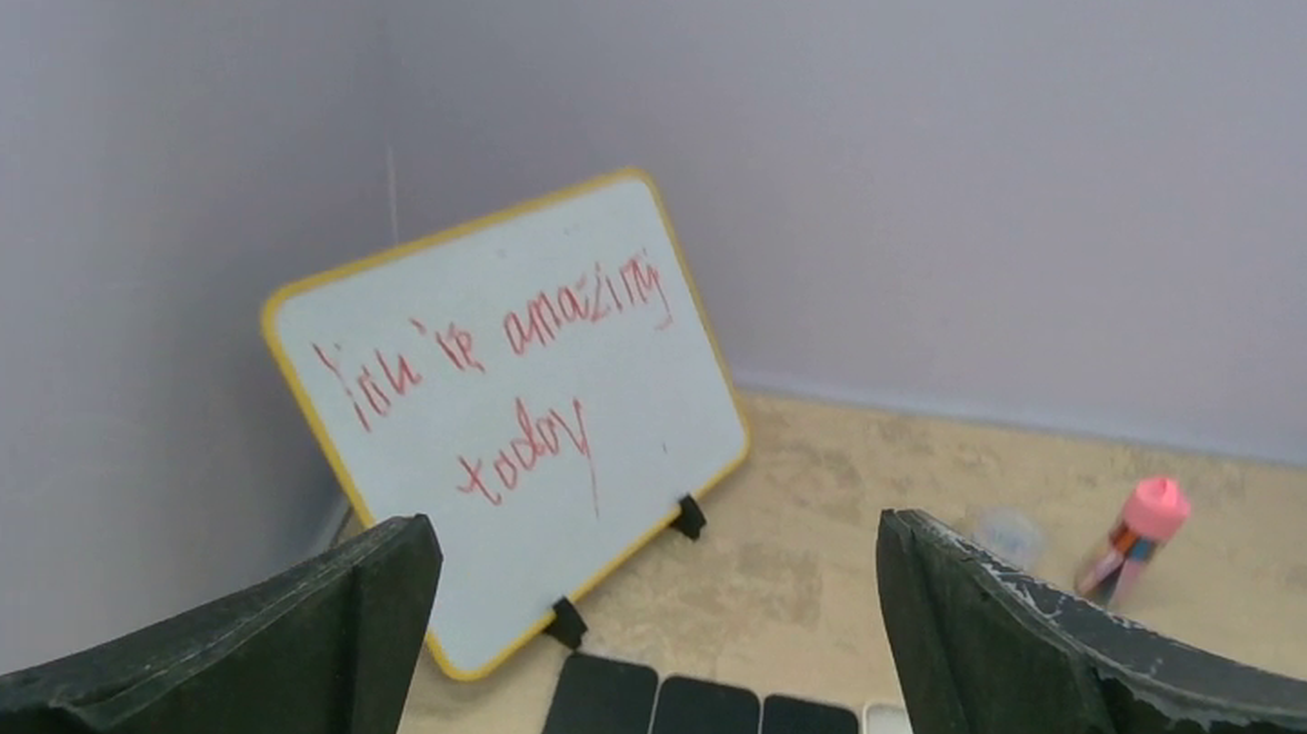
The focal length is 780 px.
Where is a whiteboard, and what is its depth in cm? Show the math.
Position in the image: (498, 358)
Edge pixels: (445, 233), (613, 568)
Span in the image = √((613 - 445)² + (568 - 233)²) = 375 px
Real span ≈ 27.6 cm
Distance = focal length × real span / span in the image = 780 × 27.6 / 375 = 57.4 cm
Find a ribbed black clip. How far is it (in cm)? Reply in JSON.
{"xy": [568, 627], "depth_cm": 55.4}
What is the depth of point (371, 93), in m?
0.670
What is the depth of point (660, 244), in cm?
67.6
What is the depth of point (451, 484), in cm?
51.7
